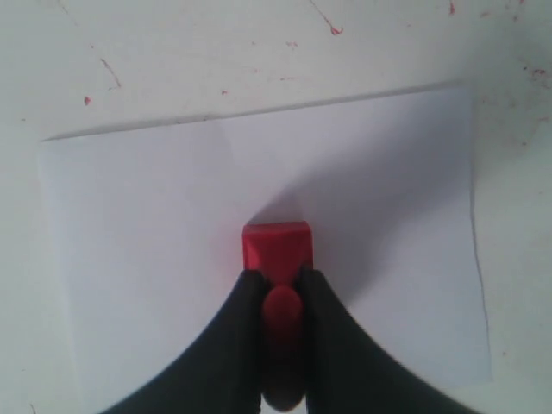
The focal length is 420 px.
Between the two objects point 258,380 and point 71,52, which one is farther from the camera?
point 71,52

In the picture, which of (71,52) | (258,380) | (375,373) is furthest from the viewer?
(71,52)

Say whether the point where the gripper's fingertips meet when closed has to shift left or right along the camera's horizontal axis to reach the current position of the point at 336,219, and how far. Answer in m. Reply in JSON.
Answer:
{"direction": "right", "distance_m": 0.020}

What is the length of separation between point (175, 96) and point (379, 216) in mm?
80

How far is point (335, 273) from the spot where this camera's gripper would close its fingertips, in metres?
0.034

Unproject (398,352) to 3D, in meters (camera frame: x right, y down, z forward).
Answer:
(0.044, 0.058, 0.150)

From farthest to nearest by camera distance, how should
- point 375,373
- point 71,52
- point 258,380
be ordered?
point 71,52, point 258,380, point 375,373

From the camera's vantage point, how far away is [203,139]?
0.143 metres

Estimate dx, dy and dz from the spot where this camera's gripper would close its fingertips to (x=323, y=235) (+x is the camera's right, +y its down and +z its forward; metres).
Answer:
(0.015, -0.015, 0.026)

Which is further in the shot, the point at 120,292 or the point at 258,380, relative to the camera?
the point at 120,292

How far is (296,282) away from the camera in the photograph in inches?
4.43

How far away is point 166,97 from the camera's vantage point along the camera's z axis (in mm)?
142

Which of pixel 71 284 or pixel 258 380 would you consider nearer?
pixel 258 380

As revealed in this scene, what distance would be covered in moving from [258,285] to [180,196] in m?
0.053

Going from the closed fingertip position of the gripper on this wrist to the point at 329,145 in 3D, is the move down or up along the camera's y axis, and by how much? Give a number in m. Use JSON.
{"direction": "up", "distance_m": 0.046}

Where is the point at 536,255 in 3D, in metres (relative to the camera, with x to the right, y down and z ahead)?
(0.092, 0.024, 0.150)

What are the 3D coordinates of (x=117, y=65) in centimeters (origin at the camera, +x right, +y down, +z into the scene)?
(-5.1, -4.0, 14.0)

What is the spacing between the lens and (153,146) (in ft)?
0.467

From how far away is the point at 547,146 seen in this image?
0.484ft

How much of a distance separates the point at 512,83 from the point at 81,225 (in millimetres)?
153

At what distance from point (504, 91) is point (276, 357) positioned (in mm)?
116

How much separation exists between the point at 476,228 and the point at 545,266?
2.9 cm

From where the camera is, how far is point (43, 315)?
0.145m

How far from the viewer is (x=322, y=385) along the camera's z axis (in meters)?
0.073

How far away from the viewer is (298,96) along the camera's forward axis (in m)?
0.143

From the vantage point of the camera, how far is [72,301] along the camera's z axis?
145 mm

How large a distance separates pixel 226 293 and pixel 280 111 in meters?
0.065
